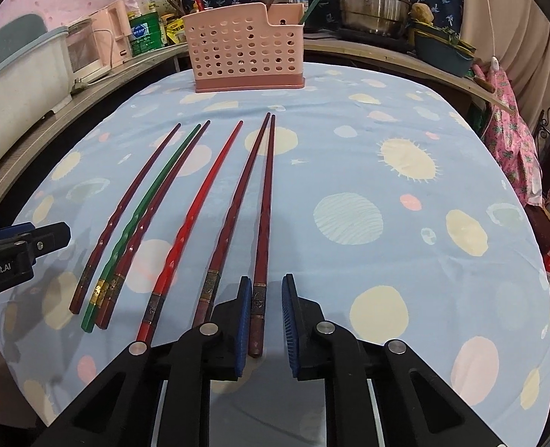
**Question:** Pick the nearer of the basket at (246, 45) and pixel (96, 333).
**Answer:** pixel (96, 333)

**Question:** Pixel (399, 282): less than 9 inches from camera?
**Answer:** yes

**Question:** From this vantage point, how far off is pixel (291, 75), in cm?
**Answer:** ~31.2 centimeters

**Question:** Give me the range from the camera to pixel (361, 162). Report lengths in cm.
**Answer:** ~19.6 centimeters

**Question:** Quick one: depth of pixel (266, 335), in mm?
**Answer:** ~113 millimeters

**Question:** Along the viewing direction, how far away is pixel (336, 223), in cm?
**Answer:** ~15.6 centimeters

